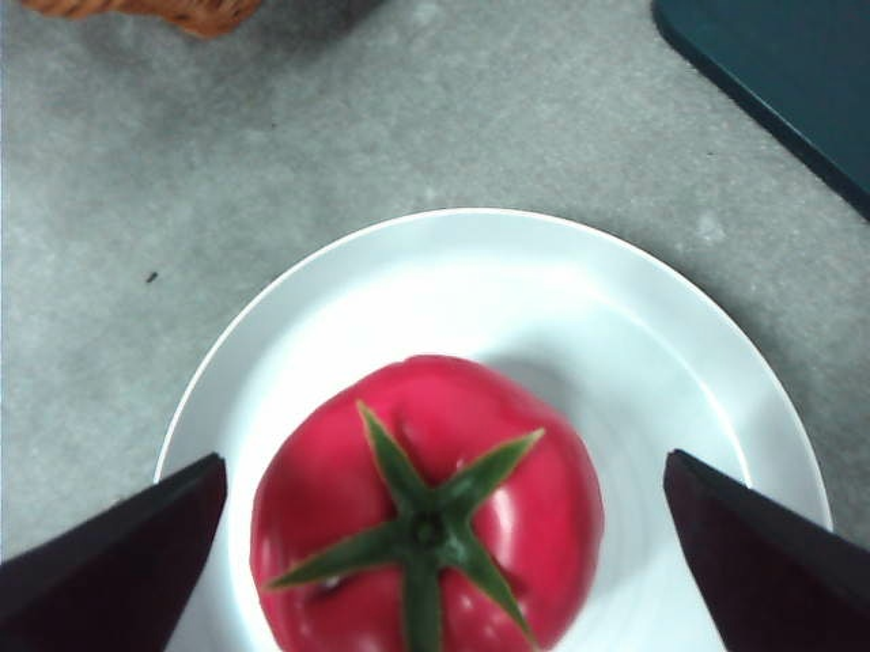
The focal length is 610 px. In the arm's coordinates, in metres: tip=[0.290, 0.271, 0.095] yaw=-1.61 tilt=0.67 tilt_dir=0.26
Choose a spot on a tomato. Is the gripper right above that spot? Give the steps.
Tomato: pixel (328, 495)
Going straight down, the gripper lands at: (450, 471)
Error right in the image ≈ -0.025 m
Error up in the image ≈ -0.004 m
Image right, in the arm's axes = (cos(yaw), sin(yaw)) = (cos(-1.61), sin(-1.61)) = (-0.039, -0.999)
Image up, in the arm's axes = (-sin(yaw), cos(yaw)) = (0.999, -0.039)
Move = error right × image right + error up × image up = -0.025 × (-0.039, -0.999) + (-0.004) × (0.999, -0.039) = (-0.003, 0.025) m
Target = tip + move = (0.290, 0.271) + (-0.003, 0.025) = (0.287, 0.296) m
Distance to move = √((-0.003)² + 0.025²) = 0.025 m
Lined up (within 0.02 m)? 0.025 ≥ 0.02, so no
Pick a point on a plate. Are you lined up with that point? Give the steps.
Plate: pixel (538, 298)
Going straight down, the gripper lands at: (450, 471)
Error right in the image ≈ 0.015 m
Error up in the image ≈ 0.054 m
Image right, in the arm's axes = (cos(yaw), sin(yaw)) = (cos(-1.61), sin(-1.61)) = (-0.039, -0.999)
Image up, in the arm's axes = (-sin(yaw), cos(yaw)) = (0.999, -0.039)
Move = error right × image right + error up × image up = 0.015 × (-0.039, -0.999) + 0.054 × (0.999, -0.039) = (0.053, -0.017) m
Target = tip + move = (0.290, 0.271) + (0.053, -0.017) = (0.343, 0.254) m
Distance to move = √(0.053² + (-0.017)²) = 0.056 m
Lined up (within 0.02 m)? 0.056 ≥ 0.02, so no
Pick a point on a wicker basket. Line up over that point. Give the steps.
Wicker basket: pixel (197, 21)
Going straight down, the gripper lands at: (450, 471)
Error right in the image ≈ -0.102 m
Error up in the image ≈ 0.159 m
Image right, in the arm's axes = (cos(yaw), sin(yaw)) = (cos(-1.61), sin(-1.61)) = (-0.039, -0.999)
Image up, in the arm's axes = (-sin(yaw), cos(yaw)) = (0.999, -0.039)
Move = error right × image right + error up × image up = -0.102 × (-0.039, -0.999) + 0.159 × (0.999, -0.039) = (0.163, 0.096) m
Target = tip + move = (0.290, 0.271) + (0.163, 0.096) = (0.453, 0.367) m
Distance to move = √(0.163² + 0.096²) = 0.189 m
Already lined up (within 0.02 m)? 0.189 ≥ 0.02, so no
